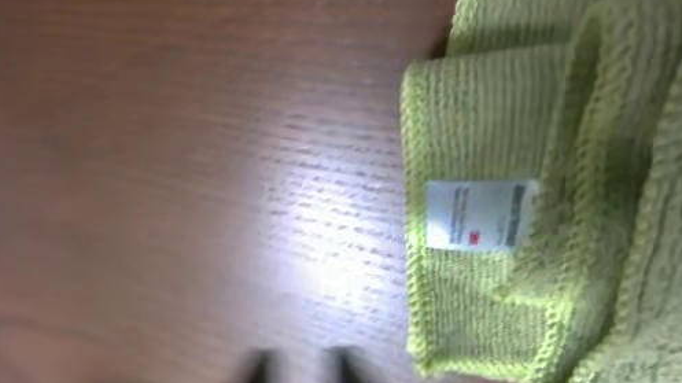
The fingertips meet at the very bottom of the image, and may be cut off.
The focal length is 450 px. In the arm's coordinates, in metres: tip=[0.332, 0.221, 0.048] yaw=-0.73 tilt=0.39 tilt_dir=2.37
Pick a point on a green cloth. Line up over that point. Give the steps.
Green cloth: pixel (578, 96)
Where the gripper would land: (367, 256)
Gap right in the picture ≈ 0.045 m
Gap up in the picture ≈ 0.056 m
Picture right, in the arm's axes = (cos(yaw), sin(yaw)) = (cos(-0.73), sin(-0.73)) = (0.745, -0.667)
Picture up, in the arm's axes = (-sin(yaw), cos(yaw)) = (0.667, 0.745)
Move = gap right * picture right + gap up * picture up = 0.045 * (0.745, -0.667) + 0.056 * (0.667, 0.745) = (0.071, 0.012) m
Goal = tip + move = (0.332, 0.221) + (0.071, 0.012) = (0.403, 0.233) m
Length of the move = sqrt(0.071^2 + 0.012^2) = 0.072 m
Already lined up (within 0.02 m)? 0.072 >= 0.02, so no
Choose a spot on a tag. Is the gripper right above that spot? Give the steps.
Tag: pixel (480, 212)
Where the gripper would land: (367, 256)
Gap right in the picture ≈ 0.031 m
Gap up in the picture ≈ 0.027 m
Picture right, in the arm's axes = (cos(yaw), sin(yaw)) = (cos(-0.73), sin(-0.73)) = (0.745, -0.667)
Picture up, in the arm's axes = (-sin(yaw), cos(yaw)) = (0.667, 0.745)
Move = gap right * picture right + gap up * picture up = 0.031 * (0.745, -0.667) + 0.027 * (0.667, 0.745) = (0.041, -0.001) m
Goal = tip + move = (0.332, 0.221) + (0.041, -0.001) = (0.373, 0.220) m
Length of the move = sqrt(0.041^2 + (-0.001)^2) = 0.041 m
Lined up (within 0.02 m)? 0.041 >= 0.02, so no
